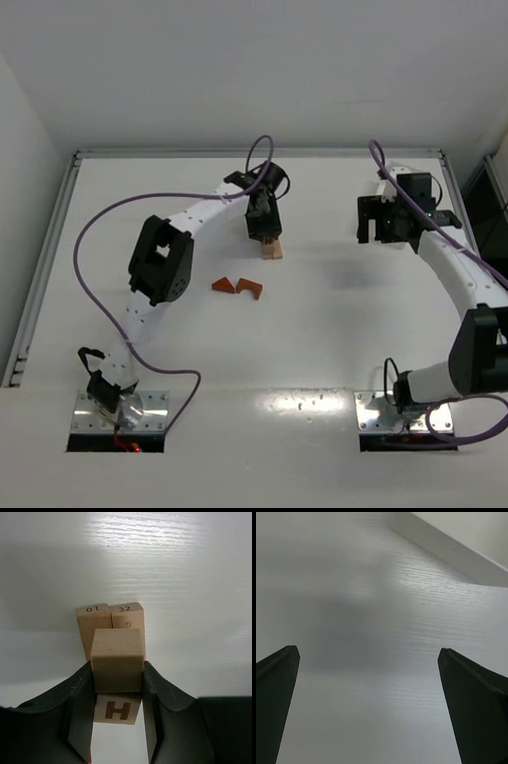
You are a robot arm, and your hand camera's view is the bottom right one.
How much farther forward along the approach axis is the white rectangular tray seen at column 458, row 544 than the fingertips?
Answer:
7.8 centimeters in the pointing direction.
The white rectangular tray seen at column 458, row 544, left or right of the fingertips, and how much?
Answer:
6.5 centimeters to the right, approximately.
